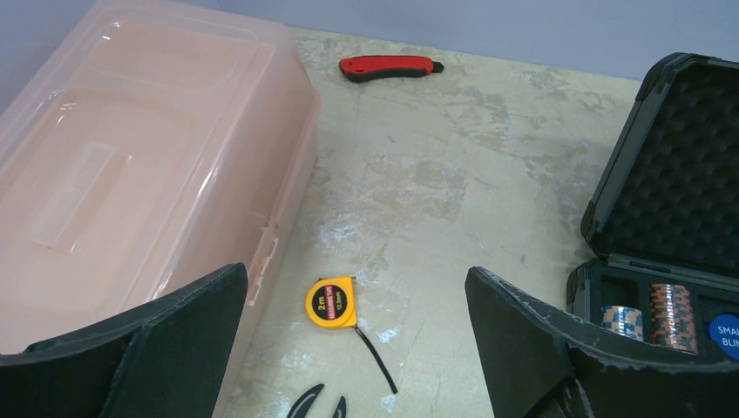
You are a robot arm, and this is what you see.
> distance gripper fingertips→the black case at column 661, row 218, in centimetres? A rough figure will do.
~42 centimetres
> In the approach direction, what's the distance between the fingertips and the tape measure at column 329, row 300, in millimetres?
~128 millimetres
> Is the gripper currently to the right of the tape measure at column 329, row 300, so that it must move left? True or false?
True
